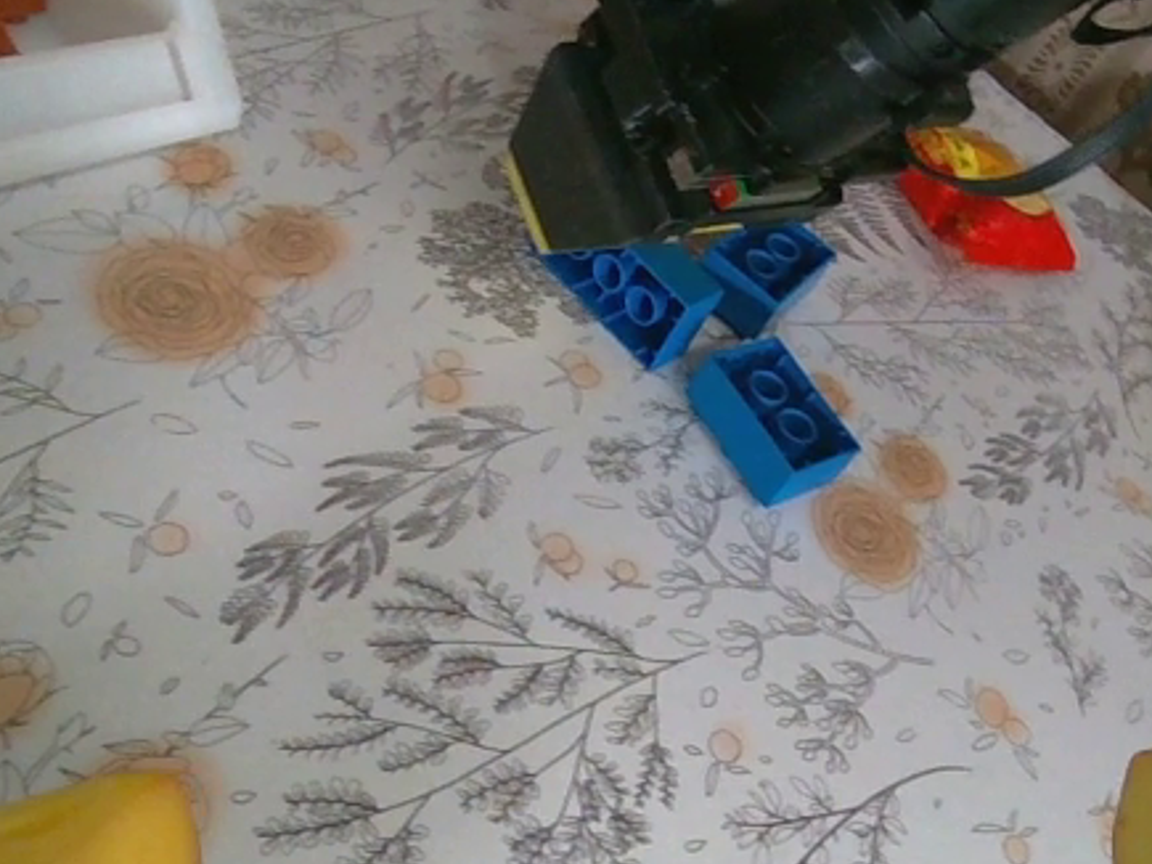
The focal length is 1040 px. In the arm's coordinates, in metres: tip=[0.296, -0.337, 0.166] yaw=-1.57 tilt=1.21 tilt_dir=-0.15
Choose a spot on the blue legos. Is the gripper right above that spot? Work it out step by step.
Blue legos: pixel (771, 414)
Going straight down, the gripper lands: below the image
Error right in the image ≈ 0.092 m
Error up in the image ≈ 0.186 m
Image right, in the arm's axes = (cos(yaw), sin(yaw)) = (cos(-1.57), sin(-1.57)) = (0.001, -1.000)
Image up, in the arm's axes = (-sin(yaw), cos(yaw)) = (1.000, 0.001)
Move = error right × image right + error up × image up = 0.092 × (0.001, -1.000) + 0.186 × (1.000, 0.001) = (0.186, -0.092) m
New position = tip + move = (0.296, -0.337) + (0.186, -0.092) = (0.482, -0.429) m
Length of the move = √(0.186² + (-0.092)²) = 0.208 m
Lined up (within 0.02 m)? 0.208 ≥ 0.02, so no
